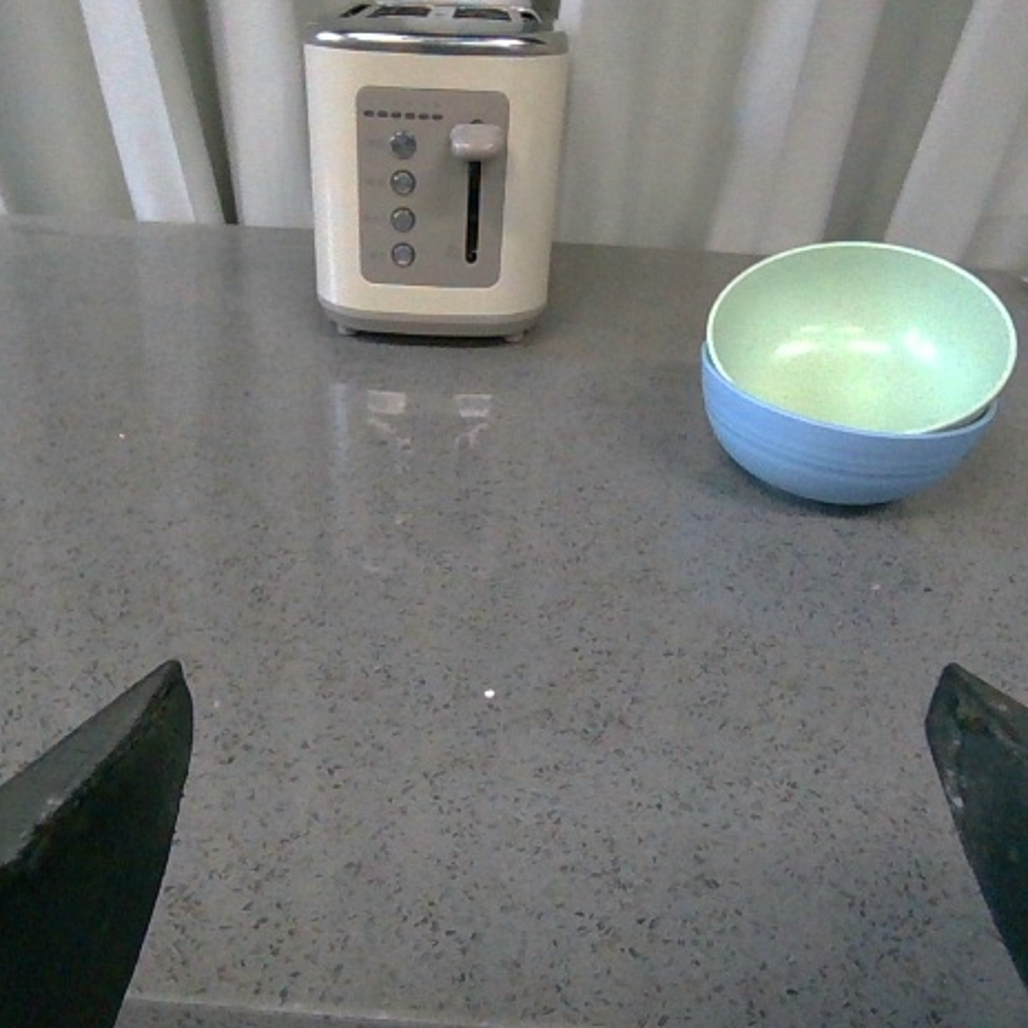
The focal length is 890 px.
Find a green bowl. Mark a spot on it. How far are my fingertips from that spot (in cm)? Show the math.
Where the fingertips would meet: pixel (546, 695), depth ≈ 10.2 cm
Green bowl: pixel (865, 335), depth ≈ 45.3 cm
Forward = object depth − fingertip depth = 45.3 − 10.2 = 35.1 cm
Right of the fingertips ≈ 19.5 cm
Down from the fingertips ≈ -11.1 cm
Straight-line distance = √(forward² + right² + down²) = √(35.1² + 19.5² + (-11.1)²) = 41.7 cm
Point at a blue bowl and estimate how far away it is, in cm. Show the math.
Location: (807, 457)
Edge pixels: (707, 412), (959, 462)
Size in pixels = √((959 − 707)² + (462 − 412)²) = 257 px
Physical size ≈ 10.9 cm
Distance = focal length × physical size ÷ size in pixels = 890 × 10.9 ÷ 257 = 37.7 cm
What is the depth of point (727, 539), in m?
0.39
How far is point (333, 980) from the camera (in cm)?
22.0
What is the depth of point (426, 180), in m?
0.50
